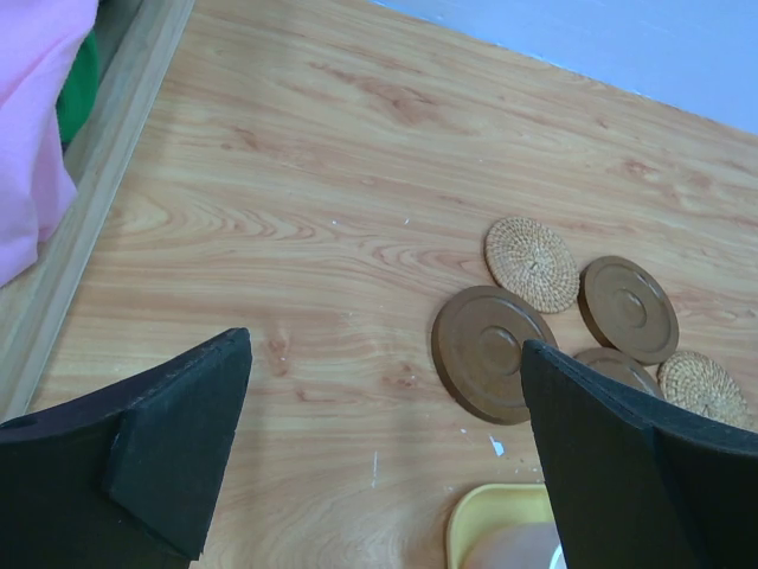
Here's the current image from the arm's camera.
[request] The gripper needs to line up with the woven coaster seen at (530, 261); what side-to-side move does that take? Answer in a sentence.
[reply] To be in line with the woven coaster seen at (530, 261), the fingertips should slide 0.125 metres right.
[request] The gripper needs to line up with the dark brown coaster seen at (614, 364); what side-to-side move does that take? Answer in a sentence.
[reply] To be in line with the dark brown coaster seen at (614, 364), the fingertips should slide 0.191 metres right.
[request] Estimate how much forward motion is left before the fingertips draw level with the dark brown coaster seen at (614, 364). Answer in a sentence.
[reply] Along the tool axis, the dark brown coaster seen at (614, 364) sits beyond the tool tip by 0.124 metres.
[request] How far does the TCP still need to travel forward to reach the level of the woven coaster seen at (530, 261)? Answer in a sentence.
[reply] To be level with the woven coaster seen at (530, 261), the gripper must still advance 0.205 metres.
